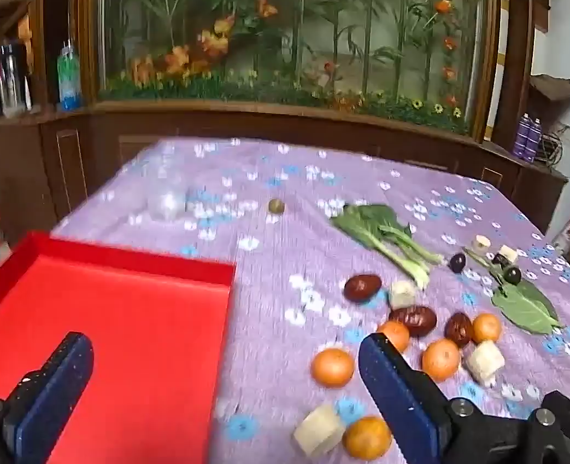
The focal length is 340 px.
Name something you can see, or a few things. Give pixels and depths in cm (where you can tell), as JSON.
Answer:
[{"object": "red tray", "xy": [97, 335]}, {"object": "clear glass", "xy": [167, 193]}, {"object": "small brown fruit", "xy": [277, 204], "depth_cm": 48.4}, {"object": "purple flowered tablecloth", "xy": [281, 178], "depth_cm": 59.5}]

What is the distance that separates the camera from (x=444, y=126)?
1402 mm

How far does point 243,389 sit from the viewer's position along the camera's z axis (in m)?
0.245

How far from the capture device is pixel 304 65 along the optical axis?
129.5 centimetres

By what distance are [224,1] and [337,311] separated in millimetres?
1299

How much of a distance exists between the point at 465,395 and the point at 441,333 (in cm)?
7.6

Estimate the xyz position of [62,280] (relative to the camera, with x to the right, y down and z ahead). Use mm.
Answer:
(-237, 52, 300)

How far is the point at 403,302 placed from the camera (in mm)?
332

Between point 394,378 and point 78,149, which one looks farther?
point 78,149

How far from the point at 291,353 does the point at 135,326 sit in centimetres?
14.3

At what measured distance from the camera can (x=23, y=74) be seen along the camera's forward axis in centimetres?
119.9

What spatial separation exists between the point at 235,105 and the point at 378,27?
28.58 inches

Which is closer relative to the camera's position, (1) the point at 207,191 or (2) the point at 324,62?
(1) the point at 207,191

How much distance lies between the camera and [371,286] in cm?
33.4

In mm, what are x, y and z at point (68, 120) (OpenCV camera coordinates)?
(-918, -500, 1175)

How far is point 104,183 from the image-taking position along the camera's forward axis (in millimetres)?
1434

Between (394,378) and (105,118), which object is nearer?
(394,378)

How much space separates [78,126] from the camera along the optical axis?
122.4cm
